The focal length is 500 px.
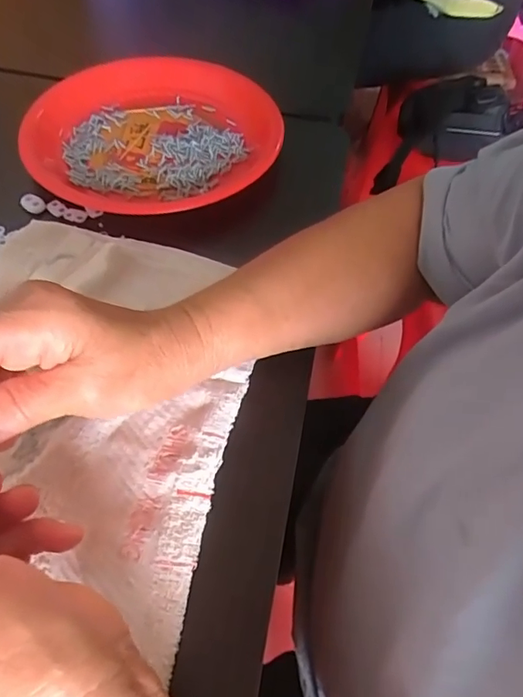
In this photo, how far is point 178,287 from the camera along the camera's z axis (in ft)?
1.23

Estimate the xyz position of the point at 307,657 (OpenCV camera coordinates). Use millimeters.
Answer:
(34, 226, 376)

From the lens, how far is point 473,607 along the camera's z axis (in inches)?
8.29

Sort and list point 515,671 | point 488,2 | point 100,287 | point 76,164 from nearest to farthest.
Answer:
point 515,671
point 100,287
point 76,164
point 488,2

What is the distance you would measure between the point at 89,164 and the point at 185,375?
28.3cm

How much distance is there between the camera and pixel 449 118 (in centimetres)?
91.5

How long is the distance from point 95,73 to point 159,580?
46.6cm

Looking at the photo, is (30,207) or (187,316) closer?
(187,316)

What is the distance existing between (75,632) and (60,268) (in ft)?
0.88

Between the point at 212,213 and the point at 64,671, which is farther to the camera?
the point at 212,213

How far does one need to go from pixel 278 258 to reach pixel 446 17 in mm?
1022

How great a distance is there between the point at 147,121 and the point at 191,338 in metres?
0.32

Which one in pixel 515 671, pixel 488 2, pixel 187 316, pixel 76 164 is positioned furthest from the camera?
pixel 488 2

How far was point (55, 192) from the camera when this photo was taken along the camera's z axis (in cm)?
40.0

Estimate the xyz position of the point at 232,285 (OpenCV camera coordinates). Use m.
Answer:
(-0.018, -0.038, 0.291)

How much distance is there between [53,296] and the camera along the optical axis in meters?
0.21

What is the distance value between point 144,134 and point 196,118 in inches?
2.20

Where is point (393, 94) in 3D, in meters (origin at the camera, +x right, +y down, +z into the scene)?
(0.305, -0.592, 1.133)

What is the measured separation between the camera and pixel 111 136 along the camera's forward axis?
1.532ft

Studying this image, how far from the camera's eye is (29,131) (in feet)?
1.32

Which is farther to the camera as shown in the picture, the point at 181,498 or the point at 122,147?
the point at 122,147

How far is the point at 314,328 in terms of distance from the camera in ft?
1.02

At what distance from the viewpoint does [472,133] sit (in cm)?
90.5
